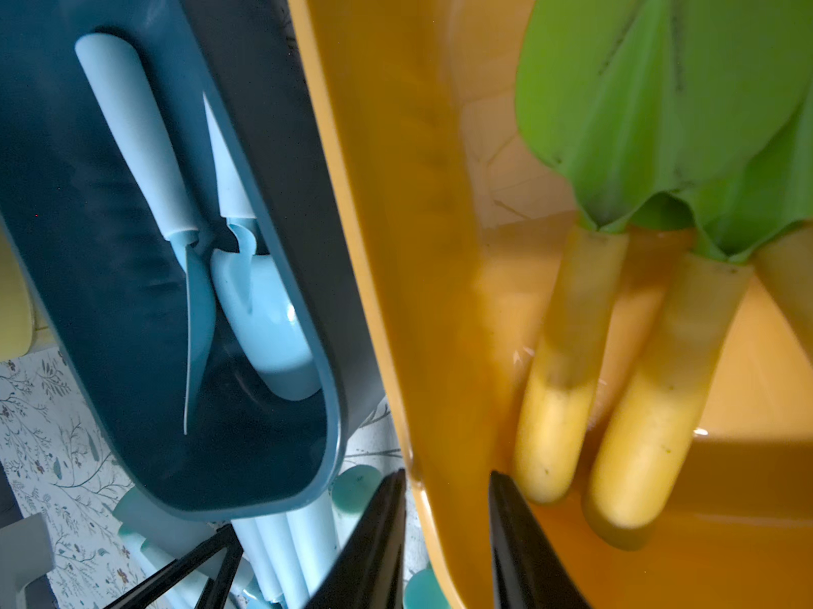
When the gripper slides sideways to push the yellow handle located at (647, 438), which side of the gripper trails, right or left, from the camera's view?
a: left
b: right
a: left
In a horizontally flipped, selfie-style version of this photo, is the wooden handle located at (562, 383) on the left or right?
a: right
b: left
b: left
